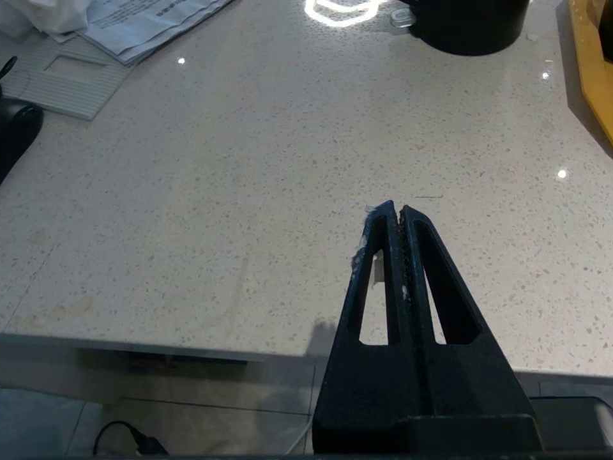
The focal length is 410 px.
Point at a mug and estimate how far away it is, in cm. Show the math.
Pixel: (470, 27)
Opposite edges: (410, 27), (522, 27)
Apparent span = 522 - 410 = 112 px
True span ≈ 12.9 cm
Distance = focal length * true span / apparent span = 410 * 12.9 / 112 = 47.2 cm
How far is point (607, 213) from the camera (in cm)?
36.6
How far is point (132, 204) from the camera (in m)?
0.392
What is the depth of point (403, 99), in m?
0.445
